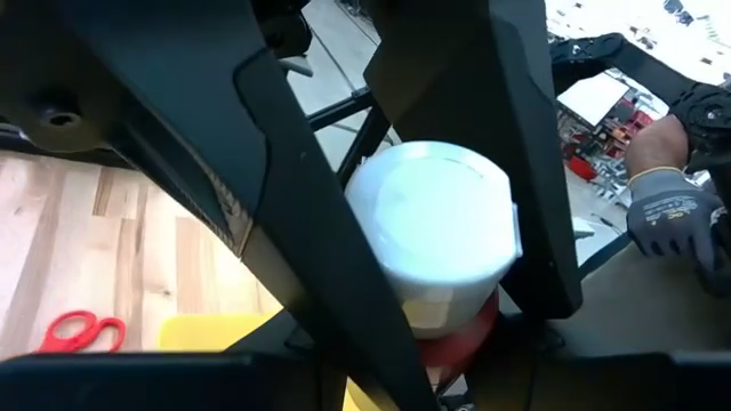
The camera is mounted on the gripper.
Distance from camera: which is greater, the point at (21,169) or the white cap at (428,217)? the point at (21,169)
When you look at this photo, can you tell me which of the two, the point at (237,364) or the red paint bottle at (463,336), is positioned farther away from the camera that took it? the red paint bottle at (463,336)
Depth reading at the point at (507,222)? 2.4 inches
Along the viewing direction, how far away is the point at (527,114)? 2.7 inches
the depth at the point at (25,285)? 13.3 inches
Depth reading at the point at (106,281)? 14.9 inches
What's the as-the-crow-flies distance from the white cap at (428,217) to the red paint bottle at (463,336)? 1.1 inches
